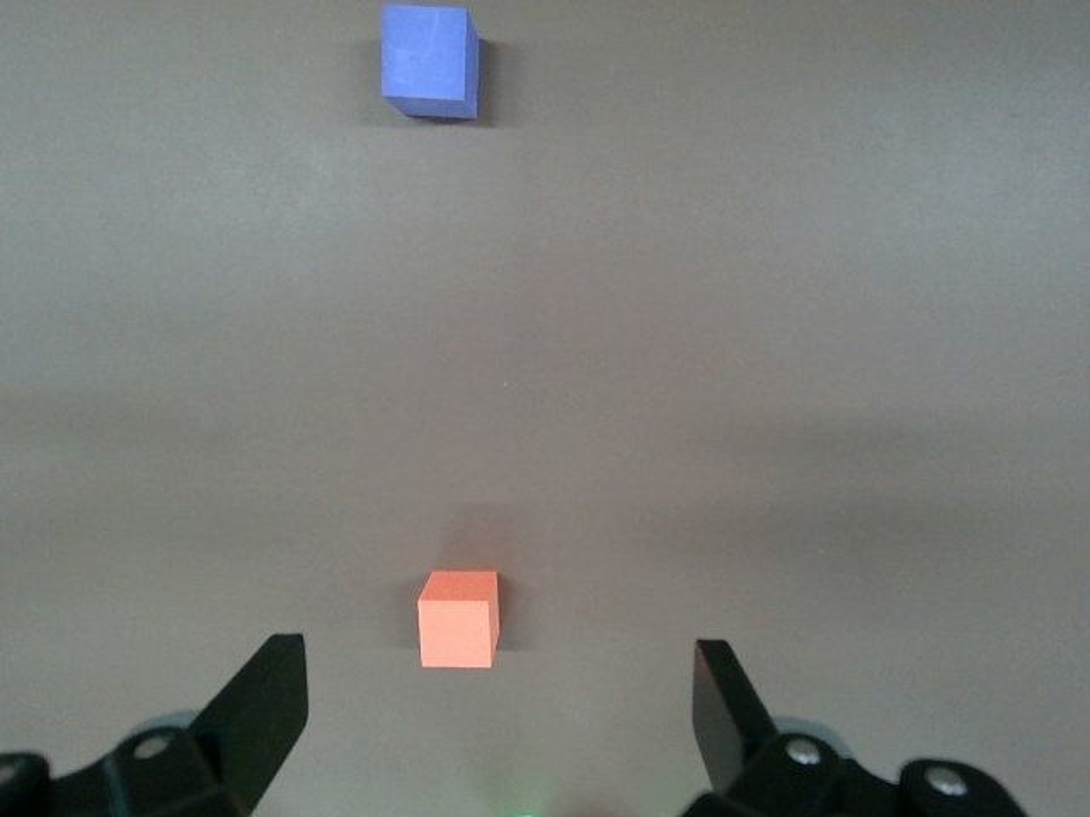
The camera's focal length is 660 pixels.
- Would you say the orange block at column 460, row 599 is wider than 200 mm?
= No
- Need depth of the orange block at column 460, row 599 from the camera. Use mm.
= 560
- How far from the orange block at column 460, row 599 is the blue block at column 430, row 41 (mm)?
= 432
